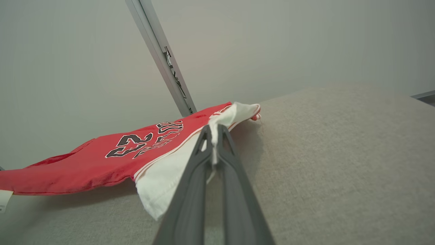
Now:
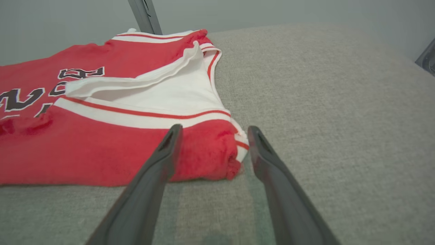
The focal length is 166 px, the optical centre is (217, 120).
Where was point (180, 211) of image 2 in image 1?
out of view
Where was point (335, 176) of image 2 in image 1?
[379, 226]
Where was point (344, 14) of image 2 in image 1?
[350, 65]
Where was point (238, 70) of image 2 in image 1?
[273, 142]
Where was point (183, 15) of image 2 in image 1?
[212, 94]
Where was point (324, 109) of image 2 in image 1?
[355, 167]
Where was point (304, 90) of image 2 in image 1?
[333, 153]
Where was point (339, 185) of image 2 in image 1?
[384, 234]
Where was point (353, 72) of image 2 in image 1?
[371, 128]
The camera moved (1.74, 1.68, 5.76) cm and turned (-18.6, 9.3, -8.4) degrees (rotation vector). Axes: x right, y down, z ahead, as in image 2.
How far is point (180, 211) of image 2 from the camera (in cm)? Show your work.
Match in image 1: out of view, so can't triangulate
Depth ≈ 9.8 cm
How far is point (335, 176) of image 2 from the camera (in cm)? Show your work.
Match in image 1: (379, 226)
Lens distortion: too large to triangulate
Depth ≈ 10.6 cm
